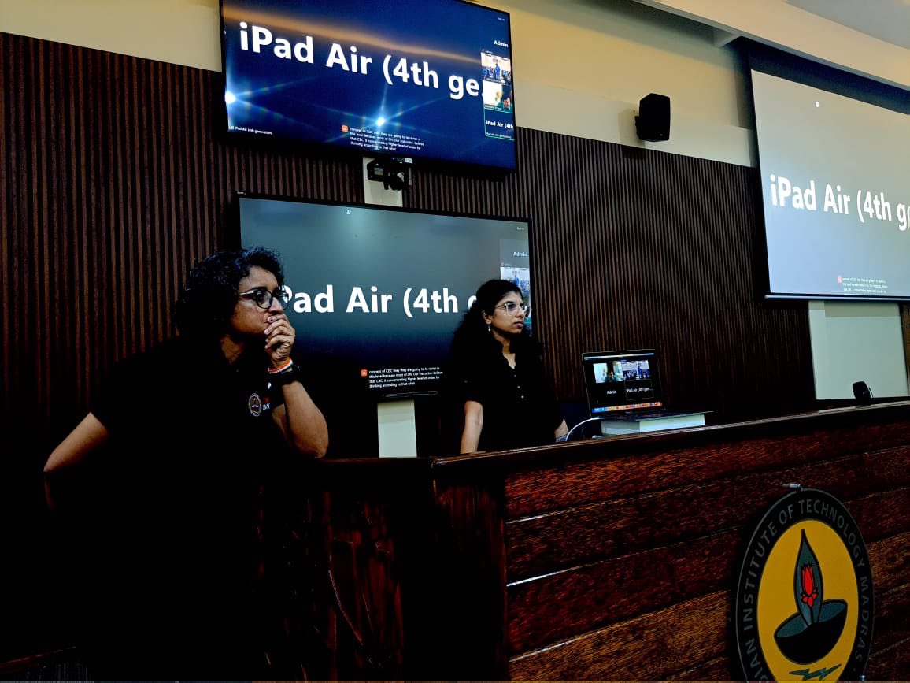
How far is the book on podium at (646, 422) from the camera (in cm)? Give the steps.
Opposite edges: (600, 427), (705, 417)
Real size ~ 38.7 cm
Size in the image = sqrt((705 - 600)**2 + (427 - 417)**2) = 105 px
Focal length ~ 650 px
Distance = focal length * real size / size in the image = 650 * 38.7 / 105 = 239.6 cm
